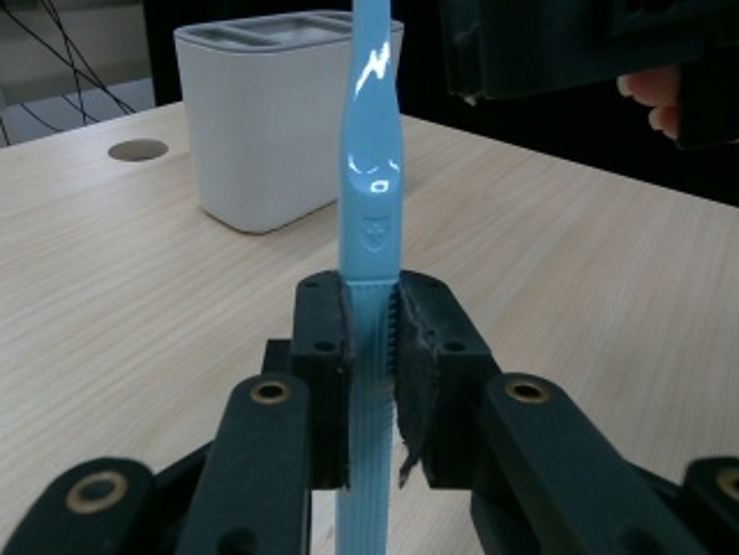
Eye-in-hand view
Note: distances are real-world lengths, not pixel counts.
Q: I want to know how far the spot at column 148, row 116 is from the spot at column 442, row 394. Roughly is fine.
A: 0.50 meters
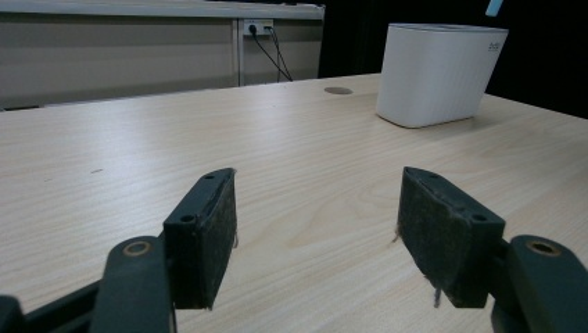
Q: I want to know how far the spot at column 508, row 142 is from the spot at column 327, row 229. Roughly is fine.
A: 0.29 meters
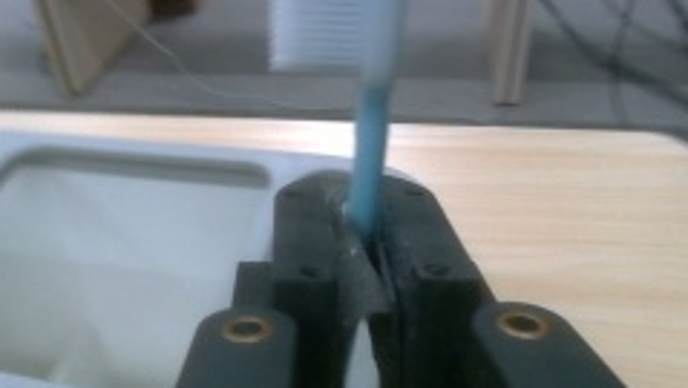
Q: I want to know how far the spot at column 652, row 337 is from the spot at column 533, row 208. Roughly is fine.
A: 0.08 meters
